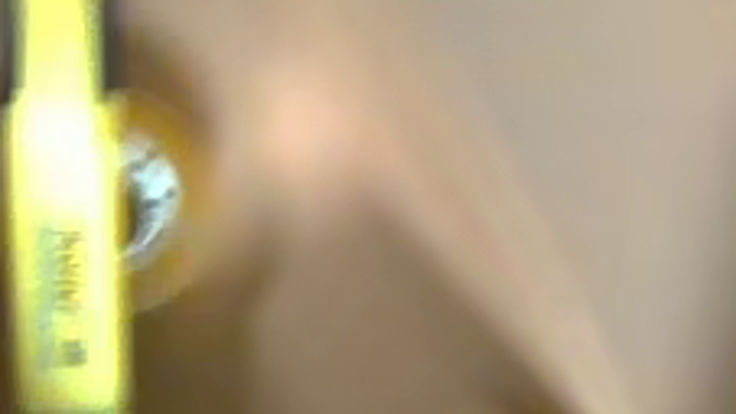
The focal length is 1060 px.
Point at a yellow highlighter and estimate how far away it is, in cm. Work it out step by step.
Location: (56, 122)
Edge pixels: (3, 193), (117, 188)
Size in the image = √((117 − 3)² + (193 − 188)²) = 114 px
True size ≈ 2.6 cm
Depth = focal length × true size ÷ size in the image = 1060 × 2.6 ÷ 114 = 24.2 cm
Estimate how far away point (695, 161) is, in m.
0.333
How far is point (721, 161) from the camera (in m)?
0.336
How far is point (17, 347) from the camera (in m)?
0.258
